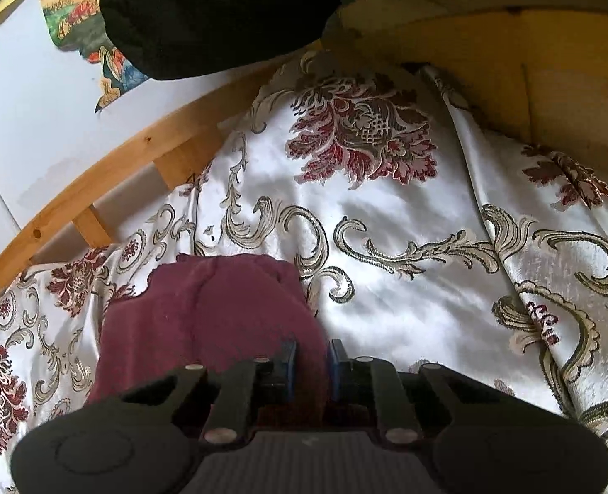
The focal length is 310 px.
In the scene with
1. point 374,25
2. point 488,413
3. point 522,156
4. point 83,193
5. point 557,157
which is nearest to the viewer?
point 488,413

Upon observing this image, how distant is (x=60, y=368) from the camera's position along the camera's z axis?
320mm

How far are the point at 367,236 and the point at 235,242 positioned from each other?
13.9 cm

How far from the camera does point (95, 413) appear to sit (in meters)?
0.055

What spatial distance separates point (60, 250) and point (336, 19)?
66.0 centimetres

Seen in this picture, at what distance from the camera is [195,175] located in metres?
0.484

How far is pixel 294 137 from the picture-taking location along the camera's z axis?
0.297 m

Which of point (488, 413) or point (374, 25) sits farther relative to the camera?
point (374, 25)

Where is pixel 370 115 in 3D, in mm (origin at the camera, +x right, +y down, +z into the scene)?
(65, -132, 283)

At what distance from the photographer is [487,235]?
0.192m

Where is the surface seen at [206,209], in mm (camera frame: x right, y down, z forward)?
(-118, -46, 360)

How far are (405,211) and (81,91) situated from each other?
585 mm

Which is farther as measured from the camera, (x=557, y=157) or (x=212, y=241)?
(x=212, y=241)

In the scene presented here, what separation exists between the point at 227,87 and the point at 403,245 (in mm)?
394

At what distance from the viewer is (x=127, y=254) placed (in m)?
0.417

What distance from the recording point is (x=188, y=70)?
25.5 centimetres

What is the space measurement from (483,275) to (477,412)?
0.136m

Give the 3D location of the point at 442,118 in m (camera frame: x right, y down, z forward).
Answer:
(0.134, -0.130, 0.264)

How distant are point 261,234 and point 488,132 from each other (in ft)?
0.786

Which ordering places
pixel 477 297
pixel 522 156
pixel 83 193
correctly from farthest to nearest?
1. pixel 83 193
2. pixel 522 156
3. pixel 477 297

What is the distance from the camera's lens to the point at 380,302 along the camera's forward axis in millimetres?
192

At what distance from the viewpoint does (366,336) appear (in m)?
0.182

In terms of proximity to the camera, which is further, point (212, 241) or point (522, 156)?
point (212, 241)
